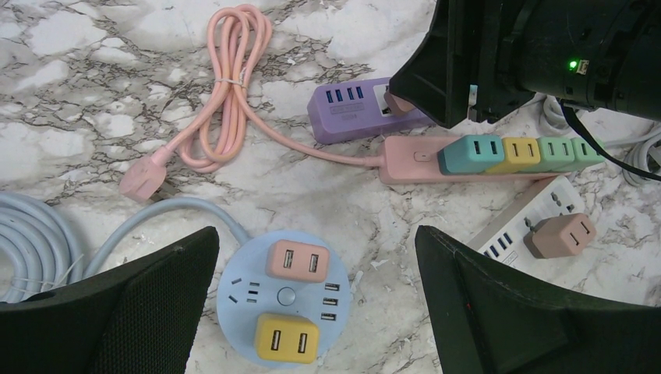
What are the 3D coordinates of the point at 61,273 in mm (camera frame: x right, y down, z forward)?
(-191, 58, 235)

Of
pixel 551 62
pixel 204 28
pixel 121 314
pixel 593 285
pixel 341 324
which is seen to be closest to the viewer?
pixel 121 314

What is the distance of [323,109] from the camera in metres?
0.314

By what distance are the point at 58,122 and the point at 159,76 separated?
90mm

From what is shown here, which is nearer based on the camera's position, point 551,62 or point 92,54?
point 551,62

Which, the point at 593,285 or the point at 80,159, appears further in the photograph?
the point at 593,285

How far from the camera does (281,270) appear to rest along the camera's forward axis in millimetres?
230

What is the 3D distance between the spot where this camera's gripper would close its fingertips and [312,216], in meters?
0.172

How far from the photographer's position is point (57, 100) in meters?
0.284

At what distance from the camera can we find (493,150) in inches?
11.97

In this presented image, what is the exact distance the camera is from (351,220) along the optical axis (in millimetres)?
330

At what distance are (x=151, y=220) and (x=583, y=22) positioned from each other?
1.044 feet

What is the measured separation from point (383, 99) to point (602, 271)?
1.102 ft

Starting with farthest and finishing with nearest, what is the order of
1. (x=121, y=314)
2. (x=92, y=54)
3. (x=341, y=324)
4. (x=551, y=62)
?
(x=92, y=54), (x=341, y=324), (x=551, y=62), (x=121, y=314)

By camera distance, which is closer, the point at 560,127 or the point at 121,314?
the point at 121,314

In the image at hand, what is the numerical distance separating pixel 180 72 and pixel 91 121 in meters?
0.087

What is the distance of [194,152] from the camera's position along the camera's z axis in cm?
30.3

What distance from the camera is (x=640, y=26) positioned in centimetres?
14.6

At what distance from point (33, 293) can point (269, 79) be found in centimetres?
25.4

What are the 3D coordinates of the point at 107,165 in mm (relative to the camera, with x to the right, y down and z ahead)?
(-192, -22, 284)

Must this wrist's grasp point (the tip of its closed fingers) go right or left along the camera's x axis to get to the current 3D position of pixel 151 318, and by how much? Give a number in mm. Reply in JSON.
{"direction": "left", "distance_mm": 43}

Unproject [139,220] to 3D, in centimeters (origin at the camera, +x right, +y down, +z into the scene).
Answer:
(-15.9, 2.4, 27.6)

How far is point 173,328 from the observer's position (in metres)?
0.105

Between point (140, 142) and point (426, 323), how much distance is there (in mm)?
313

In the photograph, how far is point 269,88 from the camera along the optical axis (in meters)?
0.337

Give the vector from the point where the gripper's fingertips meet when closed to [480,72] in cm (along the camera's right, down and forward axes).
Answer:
(9.5, -9.0, 5.2)

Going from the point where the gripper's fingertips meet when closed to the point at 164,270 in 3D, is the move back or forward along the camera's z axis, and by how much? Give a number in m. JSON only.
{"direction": "back", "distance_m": 0.050}
